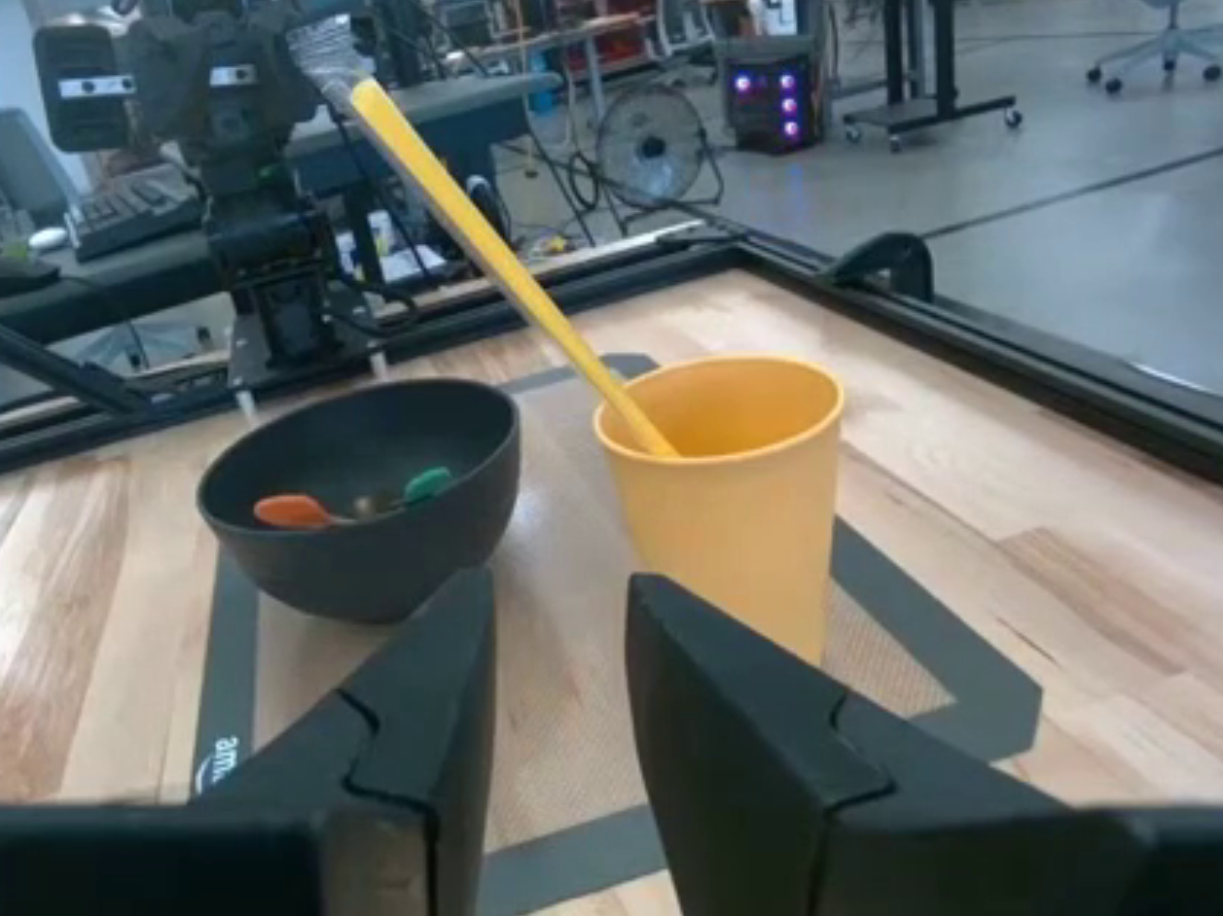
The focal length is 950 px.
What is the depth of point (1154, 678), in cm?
30.3
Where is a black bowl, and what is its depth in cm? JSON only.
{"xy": [357, 573], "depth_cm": 37.2}
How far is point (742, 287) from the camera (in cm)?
72.8
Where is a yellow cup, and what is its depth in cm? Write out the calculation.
Pixel: (725, 506)
Edges: (619, 497), (832, 513)
Size in pixels = √((832 − 619)² + (513 − 497)²) = 214 px
Actual size ≈ 6.7 cm
Depth = focal length × actual size ÷ size in pixels = 950 × 6.7 ÷ 214 = 29.7 cm
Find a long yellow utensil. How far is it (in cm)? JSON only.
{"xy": [395, 138], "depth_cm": 19.6}
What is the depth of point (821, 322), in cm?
63.3
